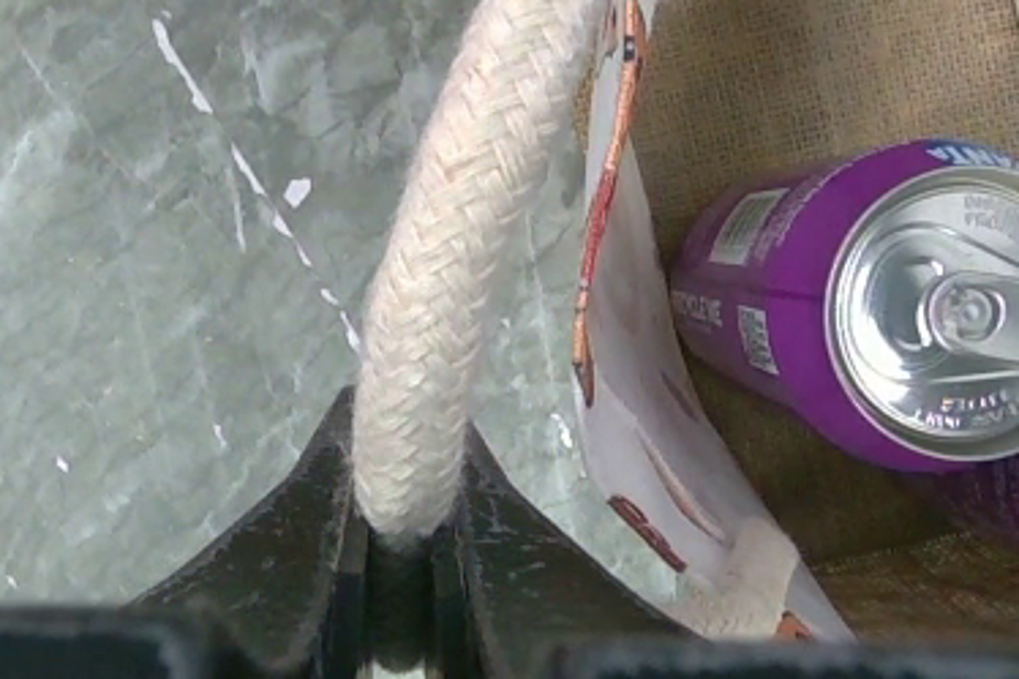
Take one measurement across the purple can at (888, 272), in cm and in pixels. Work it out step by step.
Actual size ≈ 6.0 cm
Opposite edges: (858, 158), (940, 469)
Size in the image = √((940 - 858)² + (469 - 158)²) = 322 px
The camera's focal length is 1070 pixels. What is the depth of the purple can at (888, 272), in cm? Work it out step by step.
Distance = focal length · actual size / size in the image = 1070 · 6.0 / 322 = 19.9 cm
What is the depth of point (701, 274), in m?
0.258
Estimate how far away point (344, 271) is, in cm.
30.7
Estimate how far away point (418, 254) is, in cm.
8.2
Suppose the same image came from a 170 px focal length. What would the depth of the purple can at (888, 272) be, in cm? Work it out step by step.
Distance = focal length · actual size / size in the image = 170 · 6.0 / 322 = 3.2 cm
